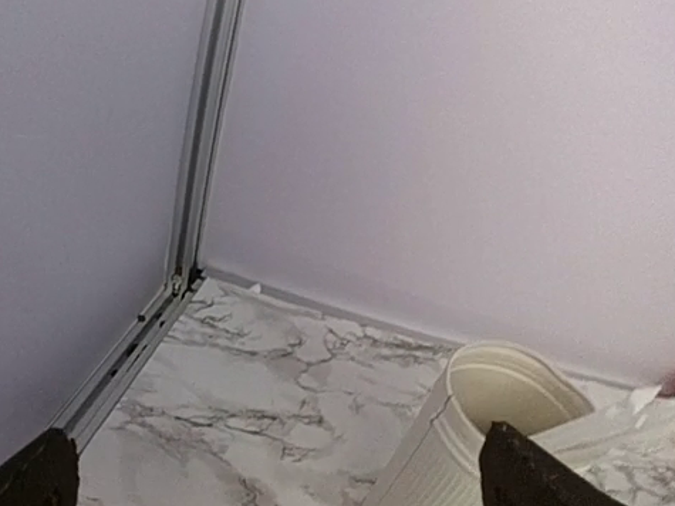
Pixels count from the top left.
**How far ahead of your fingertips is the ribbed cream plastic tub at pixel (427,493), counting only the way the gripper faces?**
It's 76 millimeters.

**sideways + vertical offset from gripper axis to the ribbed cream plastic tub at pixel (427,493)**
Shift 84 millimeters to the right and 149 millimeters down.

